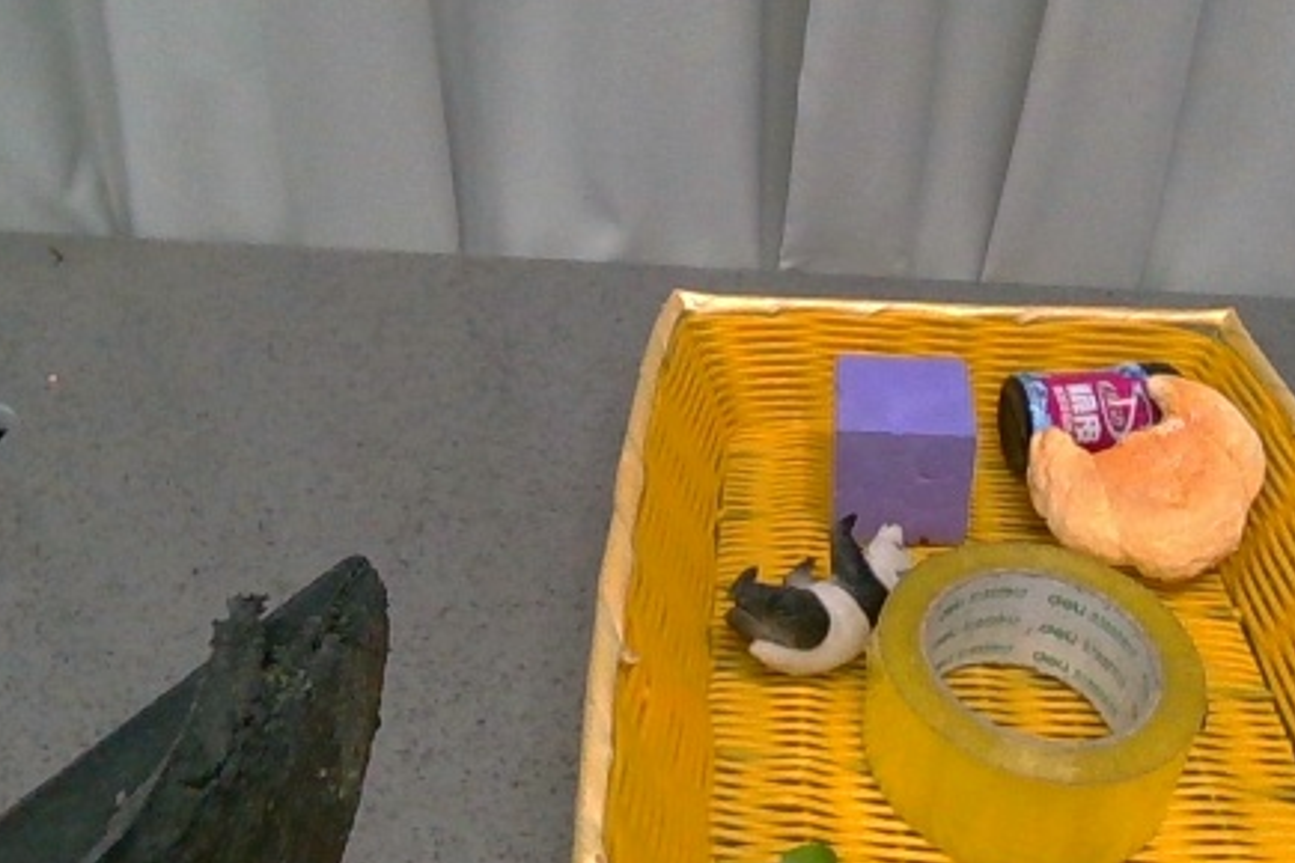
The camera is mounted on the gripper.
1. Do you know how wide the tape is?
~10.3 cm.
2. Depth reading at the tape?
~36.3 cm.
